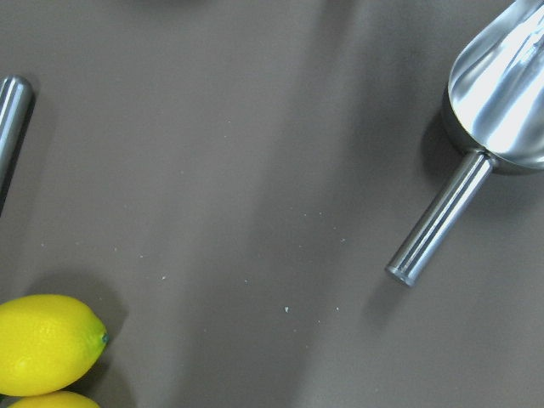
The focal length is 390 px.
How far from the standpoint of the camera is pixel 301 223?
11.63 inches

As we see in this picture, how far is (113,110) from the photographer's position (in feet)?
1.06

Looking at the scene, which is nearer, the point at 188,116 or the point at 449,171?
the point at 449,171

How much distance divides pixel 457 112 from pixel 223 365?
0.24 metres

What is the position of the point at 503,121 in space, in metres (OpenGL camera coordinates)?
(0.154, 0.055, -0.263)

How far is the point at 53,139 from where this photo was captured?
1.075ft

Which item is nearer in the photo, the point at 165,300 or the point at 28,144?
the point at 165,300

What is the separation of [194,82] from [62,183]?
136 mm

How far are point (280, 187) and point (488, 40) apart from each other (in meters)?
0.17

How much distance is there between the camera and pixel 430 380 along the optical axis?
0.898 feet

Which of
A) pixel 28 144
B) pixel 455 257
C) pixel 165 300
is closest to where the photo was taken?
pixel 455 257

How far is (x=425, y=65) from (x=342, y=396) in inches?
9.86

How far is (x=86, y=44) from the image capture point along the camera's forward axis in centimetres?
33.3

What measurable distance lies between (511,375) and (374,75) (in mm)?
234

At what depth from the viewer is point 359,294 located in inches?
11.24

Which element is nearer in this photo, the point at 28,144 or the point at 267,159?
the point at 267,159

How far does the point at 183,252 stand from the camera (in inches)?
11.99

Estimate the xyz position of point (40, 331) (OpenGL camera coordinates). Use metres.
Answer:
(-0.152, -0.085, -0.256)

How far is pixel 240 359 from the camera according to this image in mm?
291

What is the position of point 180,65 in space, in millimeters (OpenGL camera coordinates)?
(-75, 111, -320)

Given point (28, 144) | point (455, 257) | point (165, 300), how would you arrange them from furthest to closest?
point (28, 144), point (165, 300), point (455, 257)

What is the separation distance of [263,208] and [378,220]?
8.6 centimetres

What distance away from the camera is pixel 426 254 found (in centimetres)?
23.0
